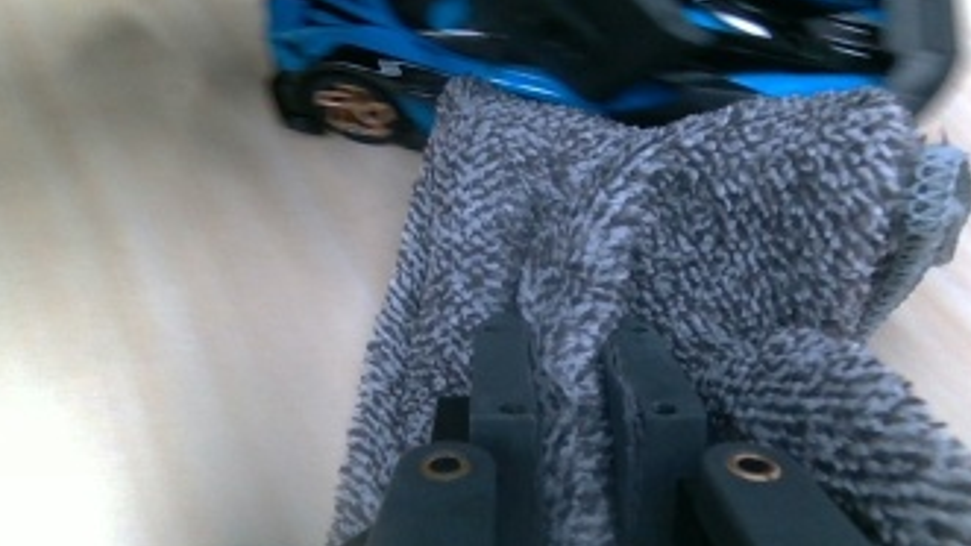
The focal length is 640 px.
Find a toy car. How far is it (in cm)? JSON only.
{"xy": [643, 48], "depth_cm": 11.3}
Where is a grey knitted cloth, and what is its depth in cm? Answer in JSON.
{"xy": [749, 224], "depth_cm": 9.5}
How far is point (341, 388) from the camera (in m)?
0.13
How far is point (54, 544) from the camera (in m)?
0.12
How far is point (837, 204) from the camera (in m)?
0.09
